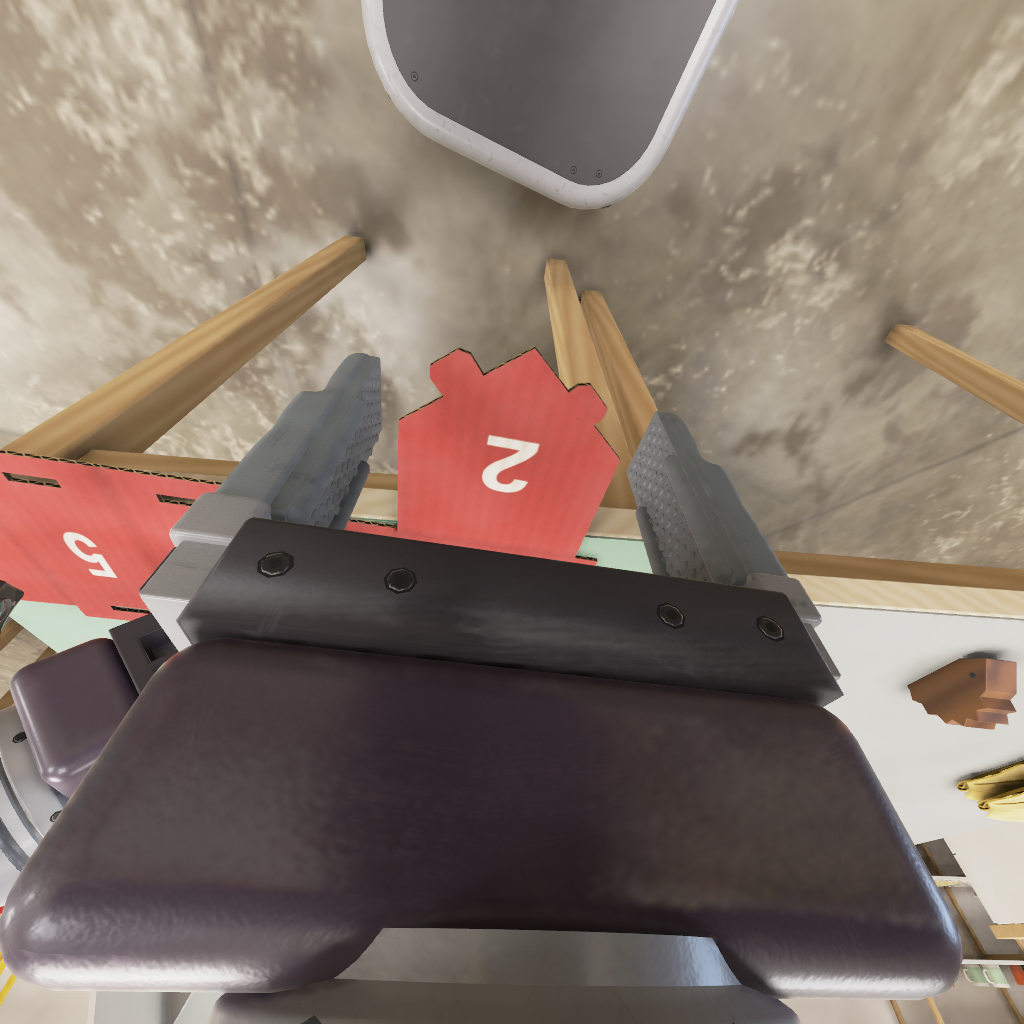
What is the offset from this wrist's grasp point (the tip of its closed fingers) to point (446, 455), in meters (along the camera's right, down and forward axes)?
(-0.033, 0.006, 0.048)

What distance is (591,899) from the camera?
3.9cm

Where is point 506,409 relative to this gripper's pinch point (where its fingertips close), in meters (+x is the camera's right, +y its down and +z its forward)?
(-0.004, -0.011, 0.031)

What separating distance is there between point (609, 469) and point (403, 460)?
0.100 metres

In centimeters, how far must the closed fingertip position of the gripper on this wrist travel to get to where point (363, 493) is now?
13.5

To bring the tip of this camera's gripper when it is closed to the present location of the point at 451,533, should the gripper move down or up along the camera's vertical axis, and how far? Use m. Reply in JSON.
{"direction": "down", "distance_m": 0.046}

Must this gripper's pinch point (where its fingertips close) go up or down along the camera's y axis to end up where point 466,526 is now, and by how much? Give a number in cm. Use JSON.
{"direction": "down", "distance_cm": 4.2}

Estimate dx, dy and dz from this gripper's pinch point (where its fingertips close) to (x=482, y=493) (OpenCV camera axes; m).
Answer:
(-0.017, 0.024, 0.064)

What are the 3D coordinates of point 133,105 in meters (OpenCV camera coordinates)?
(-0.637, -0.685, 0.696)

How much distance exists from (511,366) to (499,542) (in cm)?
10.6

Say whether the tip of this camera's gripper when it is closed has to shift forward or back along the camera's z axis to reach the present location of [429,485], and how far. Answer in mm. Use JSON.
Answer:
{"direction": "forward", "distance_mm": 61}

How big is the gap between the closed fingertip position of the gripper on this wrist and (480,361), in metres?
0.902

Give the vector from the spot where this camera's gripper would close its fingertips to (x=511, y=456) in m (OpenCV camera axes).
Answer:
(-0.002, 0.007, 0.048)

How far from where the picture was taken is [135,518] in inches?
9.09

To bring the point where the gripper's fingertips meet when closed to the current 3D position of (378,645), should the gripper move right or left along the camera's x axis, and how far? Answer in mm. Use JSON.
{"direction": "left", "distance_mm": 19}

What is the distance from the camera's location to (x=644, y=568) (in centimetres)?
25.9

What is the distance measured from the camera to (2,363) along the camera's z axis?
3.312 feet

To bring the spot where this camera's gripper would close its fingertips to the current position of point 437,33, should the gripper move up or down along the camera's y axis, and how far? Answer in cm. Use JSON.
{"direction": "up", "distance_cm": 51.6}

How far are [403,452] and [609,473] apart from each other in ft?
0.330

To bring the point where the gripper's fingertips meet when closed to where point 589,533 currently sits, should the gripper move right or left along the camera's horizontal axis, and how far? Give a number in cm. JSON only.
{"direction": "right", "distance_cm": 4.4}
